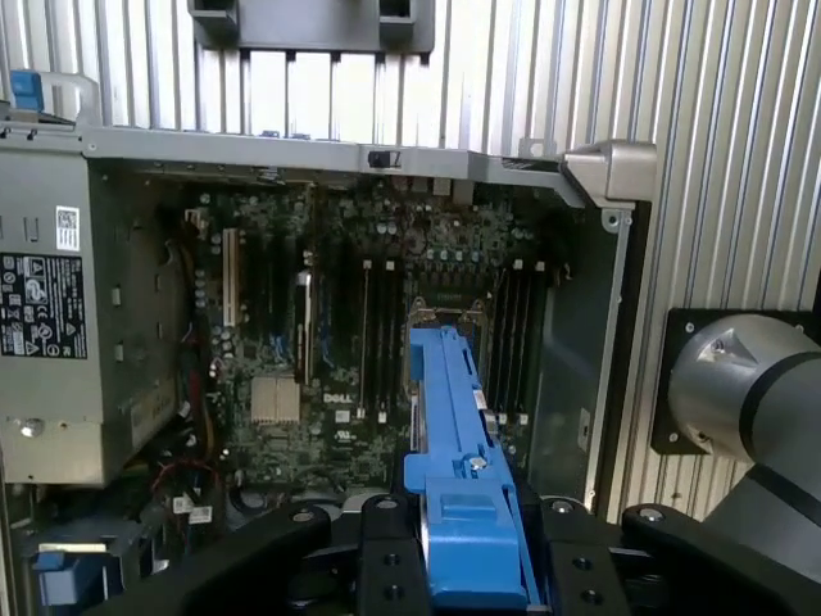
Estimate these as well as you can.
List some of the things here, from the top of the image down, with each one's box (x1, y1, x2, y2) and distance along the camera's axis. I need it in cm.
dark gray plastic part: [189, 0, 435, 54]; 43.8 cm
green motherboard: [185, 177, 577, 489]; 39.8 cm

